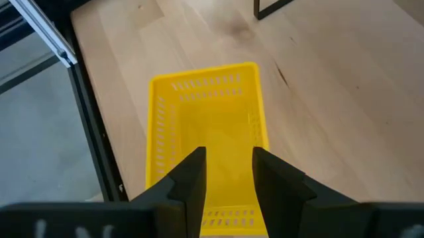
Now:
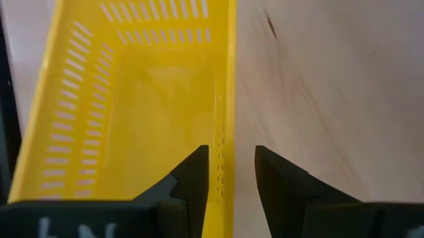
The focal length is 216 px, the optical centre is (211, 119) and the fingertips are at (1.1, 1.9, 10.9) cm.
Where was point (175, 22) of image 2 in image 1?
[218, 86]
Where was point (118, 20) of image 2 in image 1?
[180, 89]
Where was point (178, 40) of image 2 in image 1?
[219, 95]
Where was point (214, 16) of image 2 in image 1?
[244, 81]
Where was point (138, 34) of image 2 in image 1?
[192, 95]
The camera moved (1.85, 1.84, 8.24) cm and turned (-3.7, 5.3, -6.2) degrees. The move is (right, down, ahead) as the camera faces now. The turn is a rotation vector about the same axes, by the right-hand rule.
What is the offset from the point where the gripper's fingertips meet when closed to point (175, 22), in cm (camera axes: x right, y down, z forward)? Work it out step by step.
Same point in image 1: (218, 86)
Lens distortion: small
Without the rotation = (218, 86) rotated by (3.7, -5.3, 6.2) degrees = (202, 71)
Shift in y = 71 - 22 = 49 px
Pixels from centre = 71 - 119 = -48 px
Depth = (focal length * move down - pixels from centre * move ahead) / shift = (216 * 1.84 - (-48) * 8.24) / 49 = (397.44 - (-395.52)) / 49 = 792.96 / 49 = 16.2 cm
Right of the camera = (x - centre x) * depth / focal length = (175 - 211) * 16.2 / 216 = -2.7 cm
Down from the camera = (y - centre y) * depth / focal length = (22 - 119) * 16.2 / 216 = -7.3 cm
Offset = (right, down, depth) - fingertips = (-2.7, -7.3, 16.2) - (1.1, 1.9, 10.9) = (-3.8, -9.2, 5.3) cm
Would the fingertips close on that exact spot? no
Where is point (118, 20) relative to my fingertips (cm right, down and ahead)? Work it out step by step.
Same point in image 1: (180, 89)
Lens distortion: small
Without the rotation = (180, 89) rotated by (3.7, -5.3, 6.2) degrees = (163, 70)
Shift in y = 70 - 20 = 50 px
Pixels from centre = 70 - 119 = -49 px
Depth = (focal length * move down - pixels from centre * move ahead) / shift = (216 * 1.84 - (-49) * 8.24) / 50 = (397.44 - (-403.76)) / 50 = 801.2 / 50 = 16.0 cm
Right of the camera = (x - centre x) * depth / focal length = (118 - 211) * 16.0 / 216 = -6.9 cm
Down from the camera = (y - centre y) * depth / focal length = (20 - 119) * 16.0 / 216 = -7.3 cm
Offset = (right, down, depth) - fingertips = (-6.9, -7.3, 16.0) - (1.1, 1.9, 10.9) = (-8.0, -9.2, 5.1) cm
Would the fingertips close on that exact spot? no
